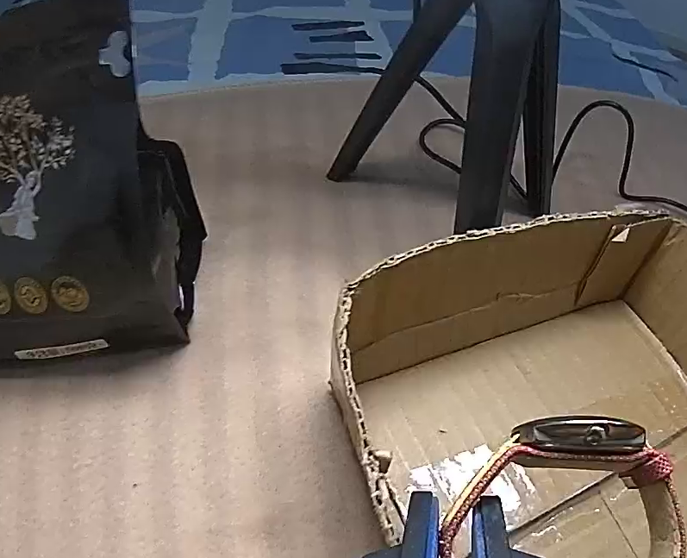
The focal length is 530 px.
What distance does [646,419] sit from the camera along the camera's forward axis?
195mm

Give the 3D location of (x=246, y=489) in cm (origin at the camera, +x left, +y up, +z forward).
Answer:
(3.8, -7.4, 18.0)

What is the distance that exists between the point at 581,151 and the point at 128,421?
31.3 centimetres

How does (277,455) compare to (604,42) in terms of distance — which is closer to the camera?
(277,455)

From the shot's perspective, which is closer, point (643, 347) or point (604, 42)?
point (643, 347)

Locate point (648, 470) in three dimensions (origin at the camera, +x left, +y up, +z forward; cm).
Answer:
(-6.9, -4.2, 10.1)

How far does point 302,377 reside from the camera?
21.1cm

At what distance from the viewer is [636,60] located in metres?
0.49

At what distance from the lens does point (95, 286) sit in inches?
7.12

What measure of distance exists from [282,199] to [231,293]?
65 millimetres

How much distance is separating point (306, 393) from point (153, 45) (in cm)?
36.9

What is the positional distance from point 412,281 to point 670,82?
48.0 centimetres

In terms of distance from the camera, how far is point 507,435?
0.19 meters

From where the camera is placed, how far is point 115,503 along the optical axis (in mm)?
174

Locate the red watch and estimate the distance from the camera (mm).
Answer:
(579,435), 102 mm

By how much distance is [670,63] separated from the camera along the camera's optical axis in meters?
0.51

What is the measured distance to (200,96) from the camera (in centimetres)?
34.5

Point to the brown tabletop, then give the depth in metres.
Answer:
[19,522], 0.166 metres

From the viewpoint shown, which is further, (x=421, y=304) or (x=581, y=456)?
(x=421, y=304)
